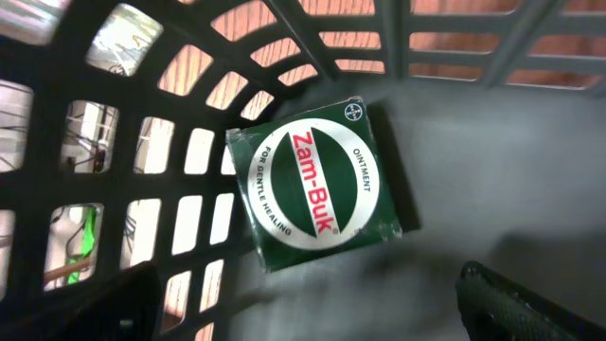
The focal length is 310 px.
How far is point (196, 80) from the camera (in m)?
0.113
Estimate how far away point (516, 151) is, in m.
0.133
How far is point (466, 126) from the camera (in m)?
0.139
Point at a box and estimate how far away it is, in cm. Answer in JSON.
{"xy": [314, 188], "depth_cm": 13.0}
